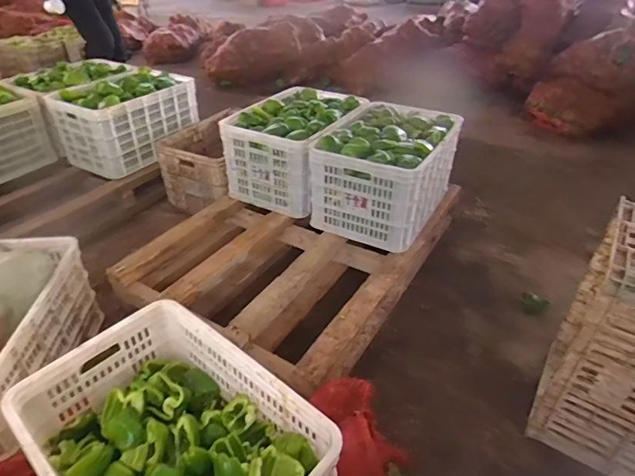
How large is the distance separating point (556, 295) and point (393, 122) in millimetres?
800

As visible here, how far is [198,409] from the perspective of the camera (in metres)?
0.896

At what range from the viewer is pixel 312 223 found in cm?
143.6

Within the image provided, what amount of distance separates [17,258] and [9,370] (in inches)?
9.38

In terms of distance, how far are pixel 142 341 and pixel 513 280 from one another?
118.4cm

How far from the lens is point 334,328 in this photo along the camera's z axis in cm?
105.7

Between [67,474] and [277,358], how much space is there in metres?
0.464

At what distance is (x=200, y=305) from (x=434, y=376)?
2.191 feet

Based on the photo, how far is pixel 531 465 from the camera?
91.1cm

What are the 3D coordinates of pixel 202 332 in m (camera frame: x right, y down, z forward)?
(-0.240, 0.195, 0.883)

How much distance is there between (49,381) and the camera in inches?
31.42

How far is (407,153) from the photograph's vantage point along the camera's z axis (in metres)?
1.275

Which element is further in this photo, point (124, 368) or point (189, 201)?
point (189, 201)

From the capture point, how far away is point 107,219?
1.652 metres

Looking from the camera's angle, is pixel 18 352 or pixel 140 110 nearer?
pixel 18 352

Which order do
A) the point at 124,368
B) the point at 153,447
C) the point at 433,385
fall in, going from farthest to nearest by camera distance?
the point at 433,385 → the point at 124,368 → the point at 153,447

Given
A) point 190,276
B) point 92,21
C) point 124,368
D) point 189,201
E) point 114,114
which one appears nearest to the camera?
point 124,368

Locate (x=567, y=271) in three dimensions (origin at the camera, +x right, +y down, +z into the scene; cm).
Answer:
(90.1, 12.0, 156.1)

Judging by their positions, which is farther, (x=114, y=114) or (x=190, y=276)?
(x=114, y=114)

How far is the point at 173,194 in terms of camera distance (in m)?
1.753

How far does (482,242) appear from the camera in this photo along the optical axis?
5.539 feet

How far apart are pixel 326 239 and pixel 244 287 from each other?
313 mm

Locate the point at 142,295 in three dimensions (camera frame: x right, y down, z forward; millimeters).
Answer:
(-488, 161, 1179)
